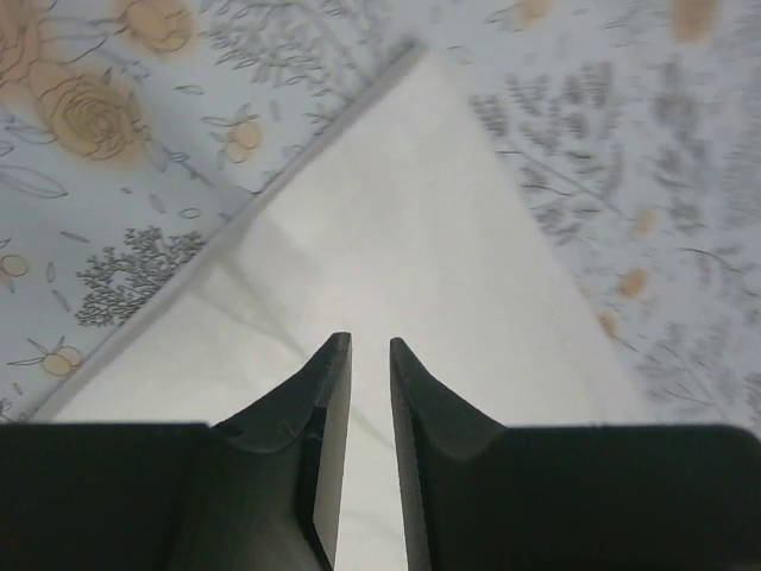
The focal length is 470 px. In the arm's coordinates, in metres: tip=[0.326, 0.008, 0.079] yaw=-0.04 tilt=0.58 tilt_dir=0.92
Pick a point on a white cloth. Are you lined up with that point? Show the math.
White cloth: at (400, 234)
Where the gripper would land: (315, 272)
Error right in the image: about 0.040 m
Error up in the image: about 0.014 m
Image right, in the arm's axes = (cos(yaw), sin(yaw)) = (cos(-0.04), sin(-0.04)) = (0.999, -0.040)
Image up, in the arm's axes = (-sin(yaw), cos(yaw)) = (0.040, 0.999)
Move = error right * image right + error up * image up = 0.040 * (0.999, -0.040) + 0.014 * (0.040, 0.999) = (0.041, 0.012) m
Target = tip + move = (0.326, 0.008) + (0.041, 0.012) = (0.367, 0.020) m
Length of the move = sqrt(0.041^2 + 0.012^2) = 0.043 m
Lined up (within 0.02 m)? 0.043 >= 0.02, so no
